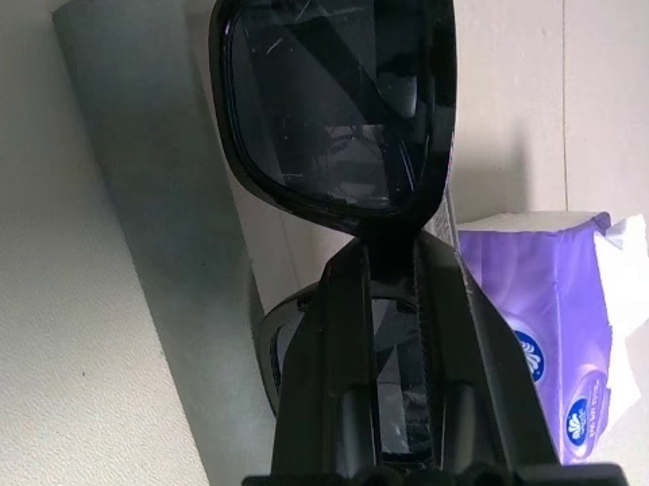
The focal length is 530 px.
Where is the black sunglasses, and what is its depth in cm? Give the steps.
Pixel: (337, 91)
Opposite edges: (211, 79), (456, 65)
Span in the image = sqrt((456 - 211)^2 + (79 - 65)^2) = 245 px
True span: about 5.6 cm
Depth = focal length * true span / span in the image = 530 * 5.6 / 245 = 12.1 cm
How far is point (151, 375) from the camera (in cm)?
16.2
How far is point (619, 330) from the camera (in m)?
0.265
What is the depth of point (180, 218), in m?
0.150
